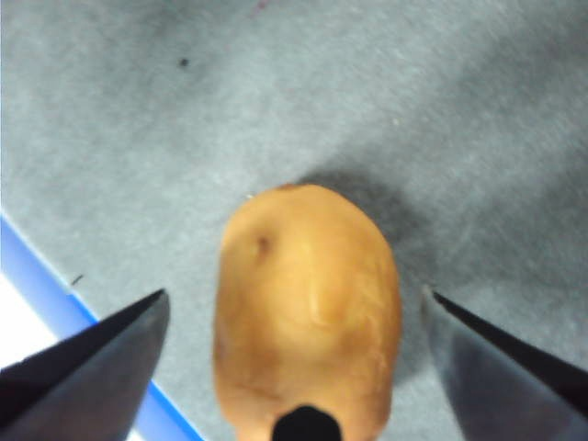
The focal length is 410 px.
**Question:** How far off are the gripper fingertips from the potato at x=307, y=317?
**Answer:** 34 millimeters

